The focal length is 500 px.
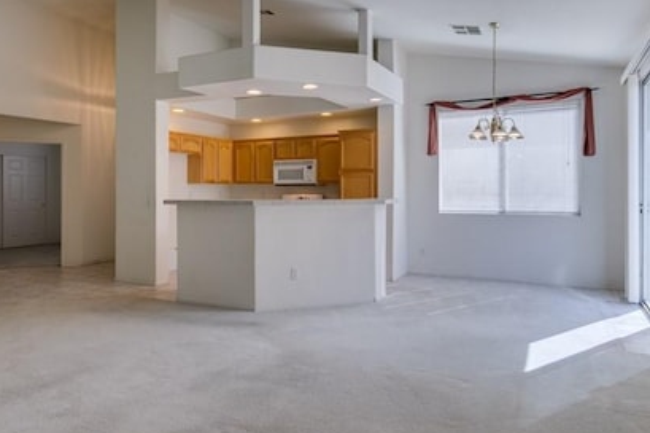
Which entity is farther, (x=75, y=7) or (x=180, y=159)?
(x=180, y=159)

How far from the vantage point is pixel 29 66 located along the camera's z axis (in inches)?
280

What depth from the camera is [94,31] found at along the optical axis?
26.8ft

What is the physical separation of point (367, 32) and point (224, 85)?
183cm

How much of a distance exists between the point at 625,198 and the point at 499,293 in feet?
6.87

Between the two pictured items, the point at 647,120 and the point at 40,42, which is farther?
the point at 40,42

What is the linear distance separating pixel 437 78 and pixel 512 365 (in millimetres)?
5007

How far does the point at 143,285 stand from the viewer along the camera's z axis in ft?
22.1

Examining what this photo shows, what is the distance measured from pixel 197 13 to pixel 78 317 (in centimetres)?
447

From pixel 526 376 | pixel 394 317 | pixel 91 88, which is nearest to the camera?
pixel 526 376

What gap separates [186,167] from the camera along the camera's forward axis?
8.69 meters

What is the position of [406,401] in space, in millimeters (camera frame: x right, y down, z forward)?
(488, 1108, 3084)

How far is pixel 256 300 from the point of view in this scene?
17.5 ft

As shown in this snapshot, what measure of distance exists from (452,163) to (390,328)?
373cm

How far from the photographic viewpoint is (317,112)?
7883 millimetres

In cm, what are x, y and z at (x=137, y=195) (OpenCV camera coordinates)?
(-256, -30, 677)

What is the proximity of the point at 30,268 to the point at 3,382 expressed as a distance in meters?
5.47

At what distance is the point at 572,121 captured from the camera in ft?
22.3

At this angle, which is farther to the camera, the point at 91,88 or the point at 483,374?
the point at 91,88

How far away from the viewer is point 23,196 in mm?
11188

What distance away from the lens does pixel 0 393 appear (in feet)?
10.4

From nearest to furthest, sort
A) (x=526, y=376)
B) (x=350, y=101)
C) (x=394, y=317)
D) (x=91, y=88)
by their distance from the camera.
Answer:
1. (x=526, y=376)
2. (x=394, y=317)
3. (x=350, y=101)
4. (x=91, y=88)

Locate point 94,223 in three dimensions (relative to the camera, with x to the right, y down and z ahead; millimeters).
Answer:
(-3924, 108, 8477)
